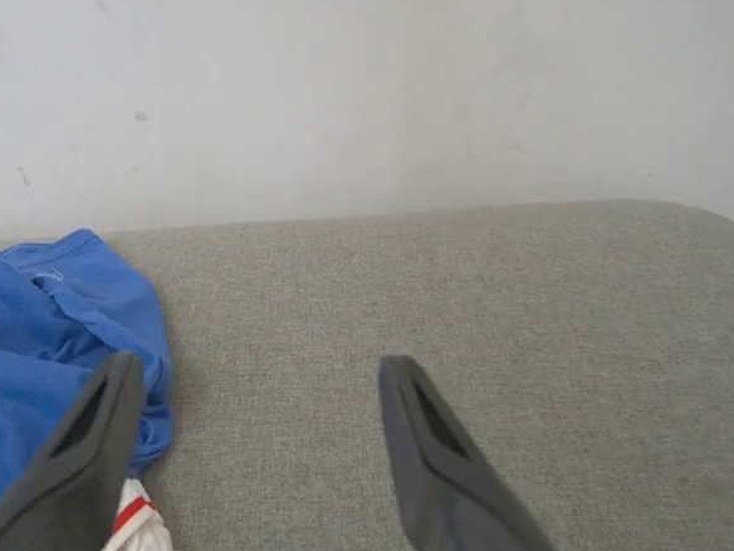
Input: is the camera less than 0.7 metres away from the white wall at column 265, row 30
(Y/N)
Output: Y
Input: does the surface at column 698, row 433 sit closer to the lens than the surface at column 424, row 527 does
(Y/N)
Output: N
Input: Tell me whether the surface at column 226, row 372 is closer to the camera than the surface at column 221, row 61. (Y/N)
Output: Y
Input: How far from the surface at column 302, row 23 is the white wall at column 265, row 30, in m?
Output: 0.029 metres
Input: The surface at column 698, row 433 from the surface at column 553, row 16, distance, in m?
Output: 0.326 metres
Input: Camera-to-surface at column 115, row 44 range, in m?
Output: 0.474 metres
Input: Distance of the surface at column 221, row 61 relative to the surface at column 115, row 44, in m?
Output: 0.086 metres
